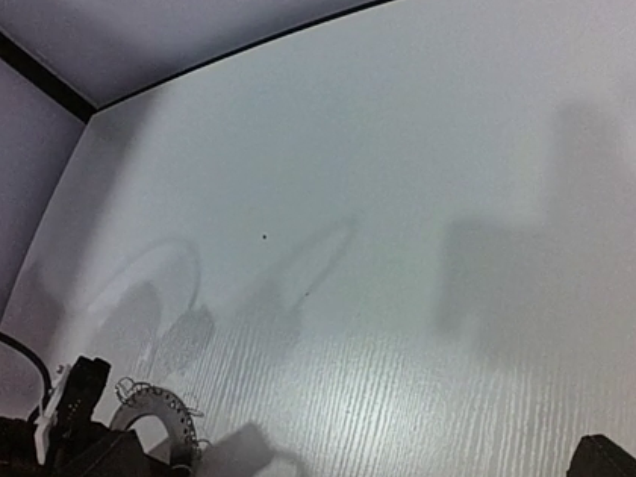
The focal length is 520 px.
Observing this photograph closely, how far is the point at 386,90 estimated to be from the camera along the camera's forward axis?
0.469 m

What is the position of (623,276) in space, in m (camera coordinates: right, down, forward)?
(0.182, 0.025, 0.273)

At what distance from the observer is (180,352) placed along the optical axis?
467mm

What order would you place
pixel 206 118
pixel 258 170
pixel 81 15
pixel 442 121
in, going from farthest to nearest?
pixel 81 15, pixel 206 118, pixel 258 170, pixel 442 121

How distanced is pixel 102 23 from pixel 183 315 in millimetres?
523

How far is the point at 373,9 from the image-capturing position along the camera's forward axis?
0.548 meters

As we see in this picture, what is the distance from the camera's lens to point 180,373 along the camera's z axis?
0.455 metres

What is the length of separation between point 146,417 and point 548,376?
14.13 inches

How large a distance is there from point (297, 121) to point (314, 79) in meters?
0.058

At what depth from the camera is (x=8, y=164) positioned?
84.1 centimetres

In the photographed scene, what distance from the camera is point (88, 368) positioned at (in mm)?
328

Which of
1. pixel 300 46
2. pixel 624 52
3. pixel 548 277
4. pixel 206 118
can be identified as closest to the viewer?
pixel 548 277

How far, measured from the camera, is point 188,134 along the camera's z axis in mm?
651

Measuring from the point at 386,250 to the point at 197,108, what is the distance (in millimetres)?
400

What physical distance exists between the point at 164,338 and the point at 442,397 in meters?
0.292

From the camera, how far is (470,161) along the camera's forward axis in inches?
14.88

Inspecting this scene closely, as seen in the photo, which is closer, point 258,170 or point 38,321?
point 258,170

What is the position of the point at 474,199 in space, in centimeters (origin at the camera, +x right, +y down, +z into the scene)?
(11.3, -2.8, 36.0)

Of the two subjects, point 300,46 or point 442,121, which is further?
point 300,46

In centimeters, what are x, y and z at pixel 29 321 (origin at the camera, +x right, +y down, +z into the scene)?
(-43.5, 13.0, 69.6)

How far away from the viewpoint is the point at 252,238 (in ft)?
1.579

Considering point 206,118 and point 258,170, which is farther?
point 206,118

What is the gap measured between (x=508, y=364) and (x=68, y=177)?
812 millimetres
